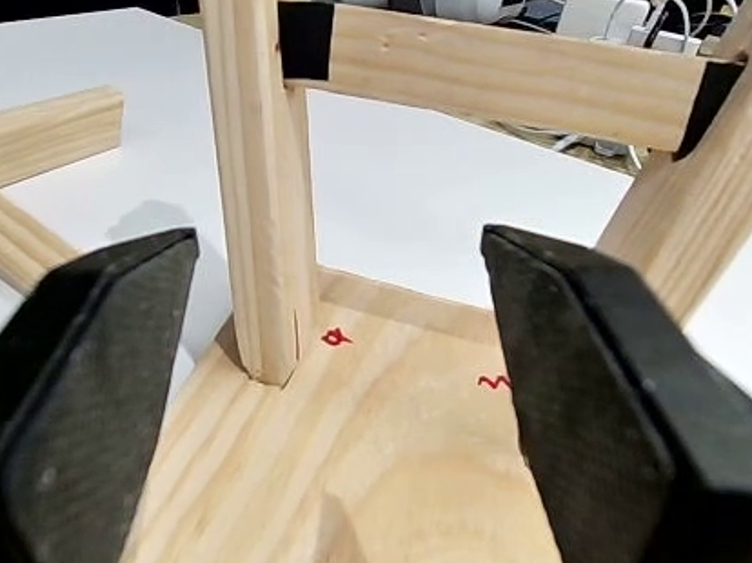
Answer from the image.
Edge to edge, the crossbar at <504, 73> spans 2.4 centimetres.
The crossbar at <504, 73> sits 14.5 centimetres from the camera.
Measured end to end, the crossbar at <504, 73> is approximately 11.4 centimetres.
